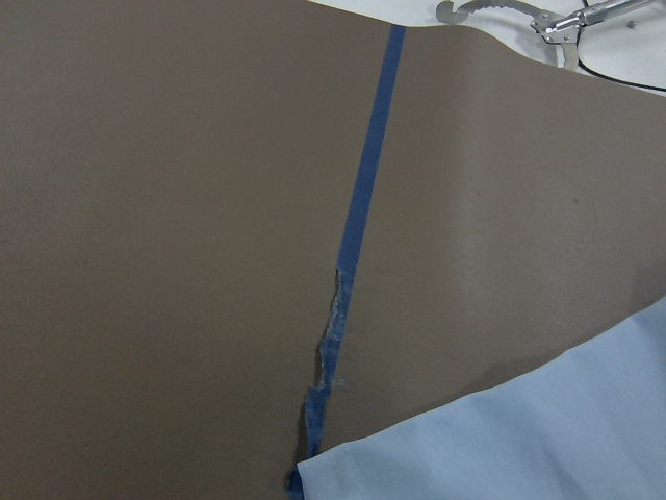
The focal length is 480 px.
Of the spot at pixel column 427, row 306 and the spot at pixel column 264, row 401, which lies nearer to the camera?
The spot at pixel column 264, row 401
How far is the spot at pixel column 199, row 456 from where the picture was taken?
Approximately 7.3 inches
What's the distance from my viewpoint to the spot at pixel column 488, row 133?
Approximately 11.6 inches
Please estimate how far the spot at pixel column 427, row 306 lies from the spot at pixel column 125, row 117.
Approximately 7.4 inches
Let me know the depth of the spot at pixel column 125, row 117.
Approximately 10.3 inches
